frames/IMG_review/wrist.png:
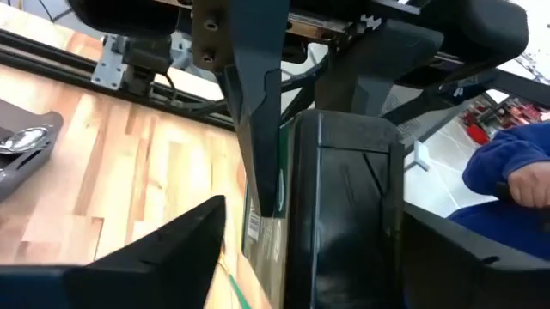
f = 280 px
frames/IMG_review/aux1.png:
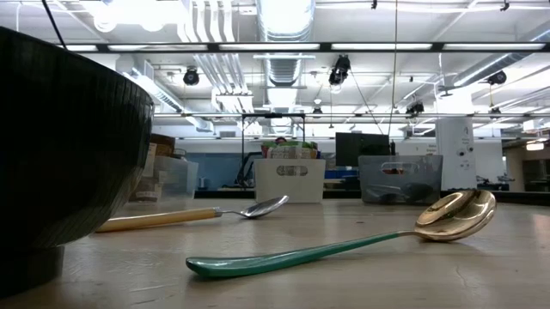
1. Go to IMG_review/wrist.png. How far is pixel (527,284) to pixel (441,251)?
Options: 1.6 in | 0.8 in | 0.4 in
0.8 in
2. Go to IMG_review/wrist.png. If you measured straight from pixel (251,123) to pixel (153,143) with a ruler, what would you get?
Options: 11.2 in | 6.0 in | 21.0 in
21.0 in
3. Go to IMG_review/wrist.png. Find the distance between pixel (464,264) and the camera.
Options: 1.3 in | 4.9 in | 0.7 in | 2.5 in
2.5 in
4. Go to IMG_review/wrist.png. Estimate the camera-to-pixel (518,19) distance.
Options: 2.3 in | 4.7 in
4.7 in
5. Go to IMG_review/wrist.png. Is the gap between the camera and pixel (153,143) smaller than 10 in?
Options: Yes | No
No
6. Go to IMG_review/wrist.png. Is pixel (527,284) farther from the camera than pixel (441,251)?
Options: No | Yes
No
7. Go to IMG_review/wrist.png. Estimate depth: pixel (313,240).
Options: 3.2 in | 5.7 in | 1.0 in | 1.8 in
3.2 in
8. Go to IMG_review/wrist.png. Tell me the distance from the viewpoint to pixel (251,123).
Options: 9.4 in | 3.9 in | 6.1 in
3.9 in
